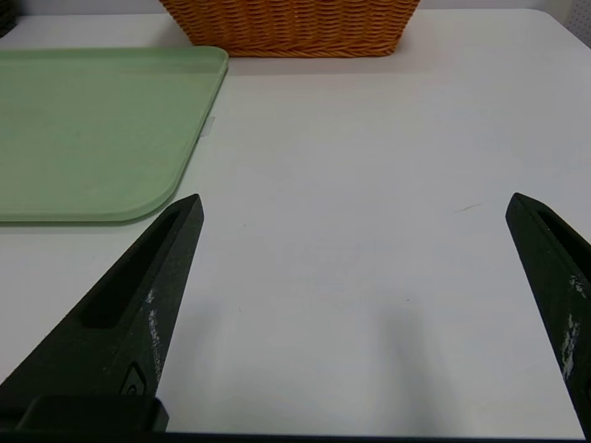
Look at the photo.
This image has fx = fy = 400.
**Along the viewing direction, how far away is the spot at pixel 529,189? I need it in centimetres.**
26.9 cm.

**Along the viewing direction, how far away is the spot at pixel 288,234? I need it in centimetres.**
24.9 cm.

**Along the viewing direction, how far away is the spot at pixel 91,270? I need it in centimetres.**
23.6 cm.

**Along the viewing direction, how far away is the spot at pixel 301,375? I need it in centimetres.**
18.3 cm.

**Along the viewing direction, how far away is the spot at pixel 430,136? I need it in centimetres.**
32.2 cm.

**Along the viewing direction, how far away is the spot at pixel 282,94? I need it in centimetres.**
38.5 cm.

